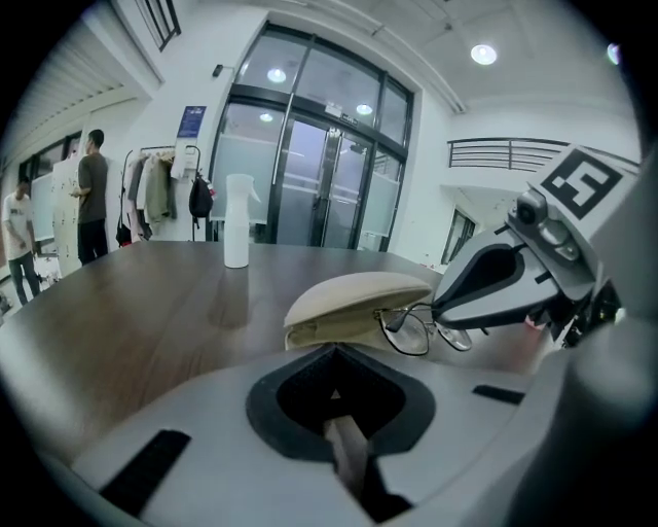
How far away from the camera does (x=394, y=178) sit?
287.2 centimetres

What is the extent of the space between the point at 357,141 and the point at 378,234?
184.2cm

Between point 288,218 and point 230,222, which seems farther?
point 288,218

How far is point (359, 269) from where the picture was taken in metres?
0.461

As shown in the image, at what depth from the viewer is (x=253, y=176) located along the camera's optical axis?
6.380 ft

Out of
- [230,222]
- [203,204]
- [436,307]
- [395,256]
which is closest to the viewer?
[436,307]

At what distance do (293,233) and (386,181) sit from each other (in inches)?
82.25

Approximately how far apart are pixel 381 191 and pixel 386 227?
762 mm

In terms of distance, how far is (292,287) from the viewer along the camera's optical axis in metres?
0.279

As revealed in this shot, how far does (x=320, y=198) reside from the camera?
2.437 meters

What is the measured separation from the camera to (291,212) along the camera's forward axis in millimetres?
2336

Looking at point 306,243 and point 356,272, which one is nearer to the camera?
point 356,272

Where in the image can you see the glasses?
[416,330]

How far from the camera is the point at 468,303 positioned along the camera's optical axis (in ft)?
0.339

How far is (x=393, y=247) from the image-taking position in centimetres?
318.7

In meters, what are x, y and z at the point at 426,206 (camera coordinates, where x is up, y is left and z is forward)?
(1.292, -2.108, 3.056)

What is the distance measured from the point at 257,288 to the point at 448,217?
15.955 feet

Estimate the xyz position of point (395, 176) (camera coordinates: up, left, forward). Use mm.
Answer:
(1827, -1322, 2864)
